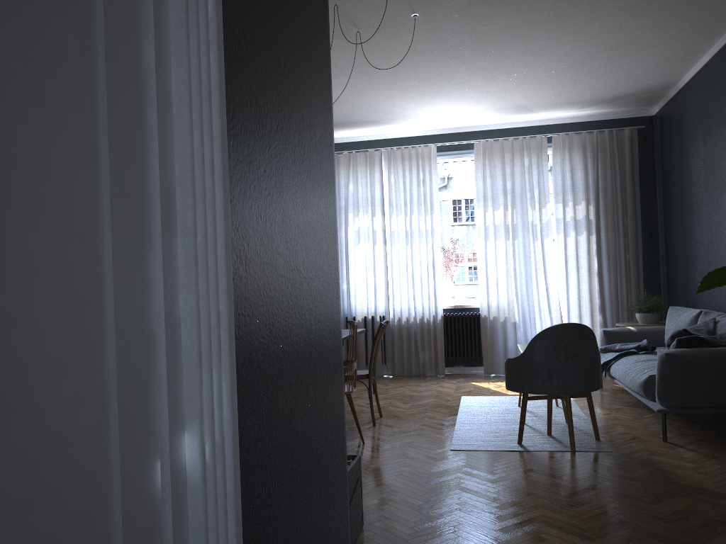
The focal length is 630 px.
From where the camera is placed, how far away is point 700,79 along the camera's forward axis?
5.69 metres

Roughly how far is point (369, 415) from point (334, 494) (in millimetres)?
3324

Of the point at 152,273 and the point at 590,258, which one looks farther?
the point at 590,258

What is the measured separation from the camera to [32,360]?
760 millimetres

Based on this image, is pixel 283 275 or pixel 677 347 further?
pixel 677 347

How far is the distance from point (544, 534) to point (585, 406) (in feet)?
9.45

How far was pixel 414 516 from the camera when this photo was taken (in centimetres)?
294

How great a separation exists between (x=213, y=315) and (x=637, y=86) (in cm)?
635

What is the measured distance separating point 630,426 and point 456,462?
156 cm

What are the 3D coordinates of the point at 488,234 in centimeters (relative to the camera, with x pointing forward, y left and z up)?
(739, -148, 56)

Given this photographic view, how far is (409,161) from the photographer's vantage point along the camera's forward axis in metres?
7.58

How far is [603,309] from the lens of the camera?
714cm

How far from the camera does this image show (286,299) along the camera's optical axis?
164cm

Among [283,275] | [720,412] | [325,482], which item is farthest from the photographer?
[720,412]

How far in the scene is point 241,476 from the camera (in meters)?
1.30

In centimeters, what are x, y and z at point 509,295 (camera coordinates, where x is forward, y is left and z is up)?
(734, -171, -16)

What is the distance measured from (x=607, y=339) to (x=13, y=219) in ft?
19.8

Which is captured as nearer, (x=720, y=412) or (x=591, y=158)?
(x=720, y=412)

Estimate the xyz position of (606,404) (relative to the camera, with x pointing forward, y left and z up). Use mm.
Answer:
(5382, -2085, -1052)

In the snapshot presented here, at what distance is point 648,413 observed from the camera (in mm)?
4975

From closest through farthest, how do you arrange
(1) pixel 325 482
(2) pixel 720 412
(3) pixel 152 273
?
(3) pixel 152 273
(1) pixel 325 482
(2) pixel 720 412

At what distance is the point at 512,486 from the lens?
332 cm

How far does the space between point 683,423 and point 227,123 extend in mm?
4416
